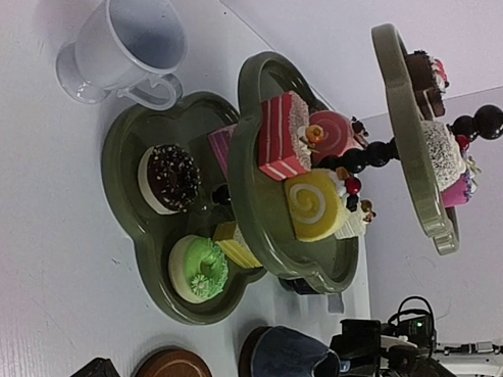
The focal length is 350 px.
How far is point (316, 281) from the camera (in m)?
0.29
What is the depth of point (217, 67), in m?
0.47
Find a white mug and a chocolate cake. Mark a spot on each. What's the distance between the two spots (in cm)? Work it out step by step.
White mug: pixel (119, 51), depth ≈ 21.4 cm
Chocolate cake: pixel (167, 173), depth ≈ 31.5 cm
Gap in the image plane ≈ 7.9 cm
Depth gap = 31.5 - 21.4 = 10.1 cm
Distance = √(gap in the image plane² + depth gap²) = √(7.9² + 10.1²) = 12.8 cm
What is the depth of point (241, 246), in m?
0.39
